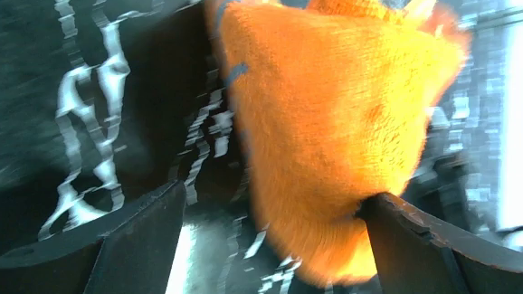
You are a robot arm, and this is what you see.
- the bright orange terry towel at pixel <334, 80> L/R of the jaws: right
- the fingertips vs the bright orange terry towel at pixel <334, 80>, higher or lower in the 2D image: lower
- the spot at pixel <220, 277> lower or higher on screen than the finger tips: lower
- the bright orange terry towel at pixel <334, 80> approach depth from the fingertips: 22 millimeters
